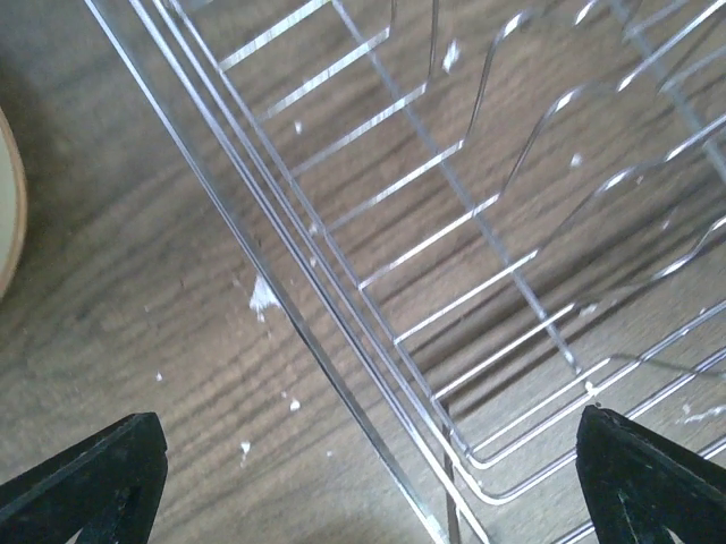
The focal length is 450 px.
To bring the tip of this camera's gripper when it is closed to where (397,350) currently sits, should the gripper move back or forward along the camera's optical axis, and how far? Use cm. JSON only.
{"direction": "forward", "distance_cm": 13.3}

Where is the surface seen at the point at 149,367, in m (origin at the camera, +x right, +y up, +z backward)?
(-0.112, -0.047, -0.226)

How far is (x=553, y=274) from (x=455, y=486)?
121 mm

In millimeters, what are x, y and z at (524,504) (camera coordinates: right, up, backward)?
(81, -119, -228)

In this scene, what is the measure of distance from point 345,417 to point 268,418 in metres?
0.039

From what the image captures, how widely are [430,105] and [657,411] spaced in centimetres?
19.9

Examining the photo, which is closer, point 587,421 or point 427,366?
point 587,421

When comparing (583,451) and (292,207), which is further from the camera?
(292,207)

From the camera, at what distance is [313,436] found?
0.227m

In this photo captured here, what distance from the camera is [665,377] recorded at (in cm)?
23.0

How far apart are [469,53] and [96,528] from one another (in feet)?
0.800

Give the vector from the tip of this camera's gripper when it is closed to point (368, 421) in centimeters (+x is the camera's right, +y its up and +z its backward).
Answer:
(0.0, -4.0, -13.2)

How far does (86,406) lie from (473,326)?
202 mm

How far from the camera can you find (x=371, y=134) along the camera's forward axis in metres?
0.229

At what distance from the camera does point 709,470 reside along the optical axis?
64 millimetres

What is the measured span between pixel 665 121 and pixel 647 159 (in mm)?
22

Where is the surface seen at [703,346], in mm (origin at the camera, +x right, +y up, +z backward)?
(177, -37, -231)

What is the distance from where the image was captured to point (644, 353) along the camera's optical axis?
0.230 metres

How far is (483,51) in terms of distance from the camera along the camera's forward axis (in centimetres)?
23.1

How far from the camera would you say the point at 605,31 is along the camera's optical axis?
0.232 metres

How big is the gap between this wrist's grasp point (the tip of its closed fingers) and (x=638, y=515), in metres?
0.051

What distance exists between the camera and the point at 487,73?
0.230 meters

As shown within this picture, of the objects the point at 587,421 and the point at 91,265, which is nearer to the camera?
the point at 587,421

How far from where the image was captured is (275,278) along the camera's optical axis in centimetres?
22.8

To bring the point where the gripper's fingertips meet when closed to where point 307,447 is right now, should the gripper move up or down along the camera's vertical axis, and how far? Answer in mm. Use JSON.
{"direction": "down", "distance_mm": 53}
